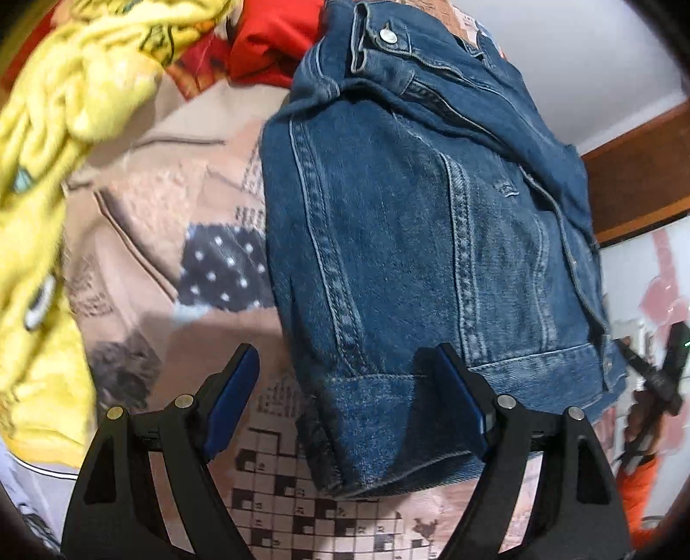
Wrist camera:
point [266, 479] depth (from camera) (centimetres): 9.4
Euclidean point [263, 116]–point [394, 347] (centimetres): 18.3
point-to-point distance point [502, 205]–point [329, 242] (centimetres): 10.9
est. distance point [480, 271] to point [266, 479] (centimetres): 14.6
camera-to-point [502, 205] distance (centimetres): 13.8
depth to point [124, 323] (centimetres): 9.7
